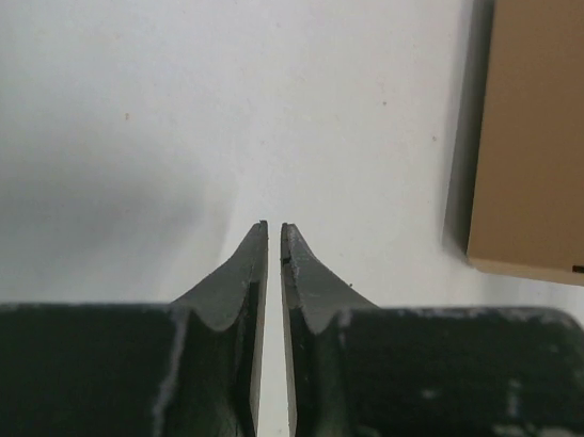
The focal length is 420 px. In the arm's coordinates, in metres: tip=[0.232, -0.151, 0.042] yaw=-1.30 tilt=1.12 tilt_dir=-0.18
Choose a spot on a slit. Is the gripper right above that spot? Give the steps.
Slit: at (578, 269)
Spot straight below the gripper: (214, 226)
Error right in the image ≈ 0.222 m
Error up in the image ≈ -0.035 m
Image right, in the arm's axes = (cos(yaw), sin(yaw)) = (cos(-1.30), sin(-1.30)) = (0.267, -0.964)
Image up, in the arm's axes = (-sin(yaw), cos(yaw)) = (0.964, 0.267)
Move = error right × image right + error up × image up = 0.222 × (0.267, -0.964) + (-0.035) × (0.964, 0.267) = (0.026, -0.223) m
New position = tip + move = (0.232, -0.151) + (0.026, -0.223) = (0.258, -0.374) m
Distance to move = √(0.026² + (-0.223)²) = 0.225 m
Lined up (within 0.02 m)? 0.225 ≥ 0.02, so no
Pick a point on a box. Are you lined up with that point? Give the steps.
Box: at (542, 224)
Spot straight below the gripper: (214, 226)
Error right in the image ≈ 0.227 m
Error up in the image ≈ -0.007 m
Image right, in the arm's axes = (cos(yaw), sin(yaw)) = (cos(-1.30), sin(-1.30)) = (0.267, -0.964)
Image up, in the arm's axes = (-sin(yaw), cos(yaw)) = (0.964, 0.267)
Move = error right × image right + error up × image up = 0.227 × (0.267, -0.964) + (-0.007) × (0.964, 0.267) = (0.054, -0.221) m
New position = tip + move = (0.232, -0.151) + (0.054, -0.221) = (0.286, -0.372) m
Distance to move = √(0.054² + (-0.221)²) = 0.228 m
Lined up (within 0.02 m)? 0.228 ≥ 0.02, so no
